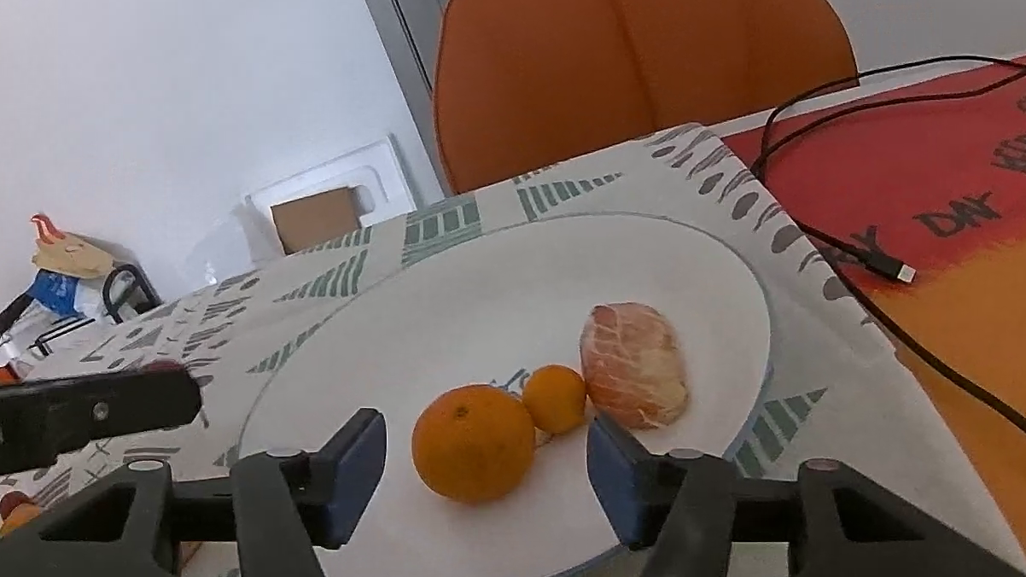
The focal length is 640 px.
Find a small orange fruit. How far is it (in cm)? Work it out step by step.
Pixel: (475, 438)
Edge pixels: (411, 444), (533, 444)
Apparent span = 533 − 411 = 122 px
Real span ≈ 4.1 cm
Distance = focal length × real span / apparent span = 640 × 4.1 / 122 = 21.5 cm
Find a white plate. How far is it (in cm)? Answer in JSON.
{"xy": [495, 306], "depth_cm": 30.2}
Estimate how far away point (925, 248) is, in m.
0.25
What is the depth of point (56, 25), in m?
1.48
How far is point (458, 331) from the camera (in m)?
0.30
